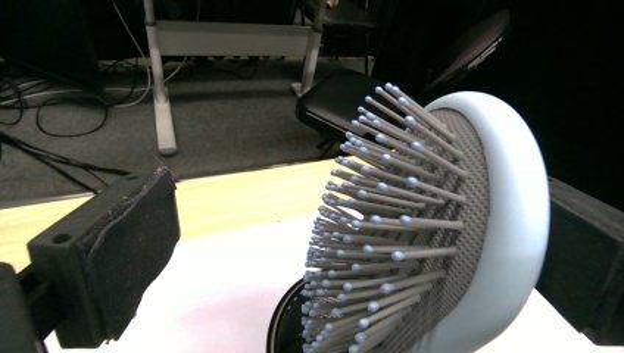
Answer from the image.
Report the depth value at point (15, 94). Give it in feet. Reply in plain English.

From the lens, point (15, 94) is about 4.3 feet away.

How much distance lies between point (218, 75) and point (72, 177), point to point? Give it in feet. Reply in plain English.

The direct distance between point (218, 75) and point (72, 177) works out to 3.2 feet.

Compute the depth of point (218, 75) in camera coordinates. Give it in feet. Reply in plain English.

Relative to the camera, point (218, 75) sits at a depth of 6.0 feet.

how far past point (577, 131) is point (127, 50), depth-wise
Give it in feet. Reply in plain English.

With point (577, 131) set to zero depth, point (127, 50) sits at 2.3 feet.

